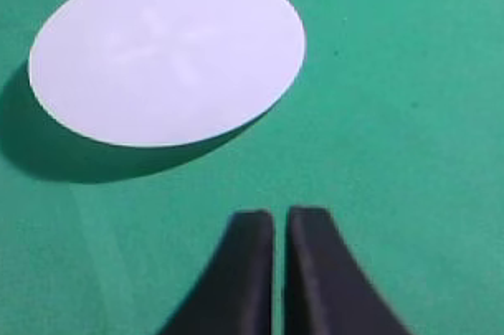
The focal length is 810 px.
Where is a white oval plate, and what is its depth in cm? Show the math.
Position in the image: (169, 55)
Endpoints: (28, 73), (307, 38)
Size in pixels = sqrt((307 - 28)**2 + (73 - 38)**2) = 281 px
Real size ~ 11.9 cm
Depth = focal length * real size / size in pixels = 810 * 11.9 / 281 = 34.3 cm
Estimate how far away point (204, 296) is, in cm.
9.1
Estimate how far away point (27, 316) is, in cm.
26.8
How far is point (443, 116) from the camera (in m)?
0.302
